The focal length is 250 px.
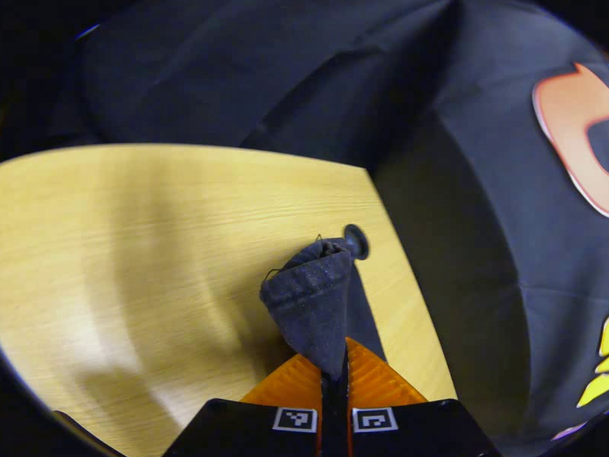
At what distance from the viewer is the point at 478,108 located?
24.6cm

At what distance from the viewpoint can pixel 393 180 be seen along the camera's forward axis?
392 millimetres

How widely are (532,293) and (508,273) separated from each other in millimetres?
53

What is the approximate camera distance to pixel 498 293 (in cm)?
25.6

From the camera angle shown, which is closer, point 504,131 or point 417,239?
point 504,131

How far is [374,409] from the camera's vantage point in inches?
2.31

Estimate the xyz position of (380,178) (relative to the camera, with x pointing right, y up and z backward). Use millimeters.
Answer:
(133, 105, -410)

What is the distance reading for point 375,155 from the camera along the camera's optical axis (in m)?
0.414

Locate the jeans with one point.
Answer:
(311, 303)

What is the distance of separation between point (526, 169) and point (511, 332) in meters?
0.275

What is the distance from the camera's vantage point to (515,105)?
0.203m

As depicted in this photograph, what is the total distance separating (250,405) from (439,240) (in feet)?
1.192

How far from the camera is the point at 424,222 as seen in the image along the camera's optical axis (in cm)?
35.6

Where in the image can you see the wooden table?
(107,250)

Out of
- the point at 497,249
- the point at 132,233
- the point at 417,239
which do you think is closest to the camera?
the point at 132,233

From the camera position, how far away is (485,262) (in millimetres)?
277

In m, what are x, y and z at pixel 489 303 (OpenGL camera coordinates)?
(0.274, -0.123, -0.267)

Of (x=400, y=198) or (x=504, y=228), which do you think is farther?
(x=400, y=198)

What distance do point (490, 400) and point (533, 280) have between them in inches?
12.22
